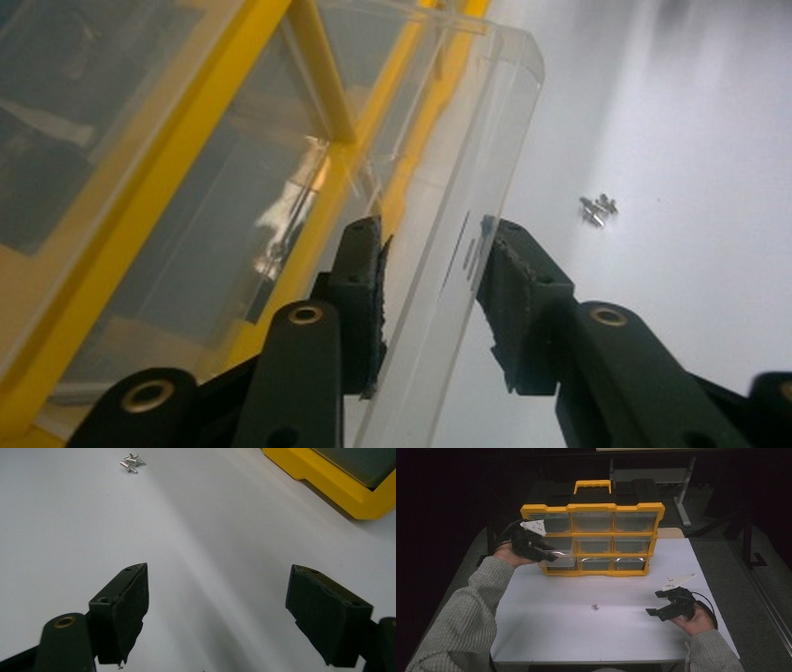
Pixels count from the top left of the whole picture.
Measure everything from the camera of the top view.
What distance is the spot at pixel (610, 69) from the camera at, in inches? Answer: 13.2 inches.
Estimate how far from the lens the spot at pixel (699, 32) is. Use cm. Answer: 34.0 centimetres.
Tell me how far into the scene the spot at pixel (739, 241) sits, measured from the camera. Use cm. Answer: 27.7 centimetres.
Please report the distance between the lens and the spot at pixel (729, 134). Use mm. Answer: 305 millimetres.
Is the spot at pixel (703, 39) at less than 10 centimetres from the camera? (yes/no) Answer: No.
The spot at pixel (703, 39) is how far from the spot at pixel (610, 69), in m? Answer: 0.083 metres.
